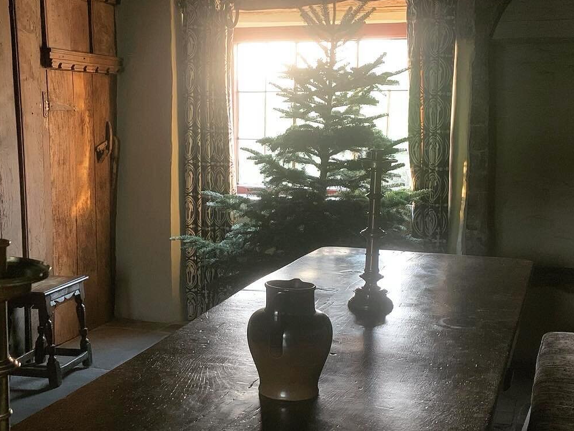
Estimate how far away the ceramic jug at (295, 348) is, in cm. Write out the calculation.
Edges: (290, 279), (290, 401)
True size: about 24.7 cm
Size in the image = 401 - 279 = 122 px
Focal length: about 780 px
Distance = focal length * true size / size in the image = 780 * 24.7 / 122 = 157.9 cm
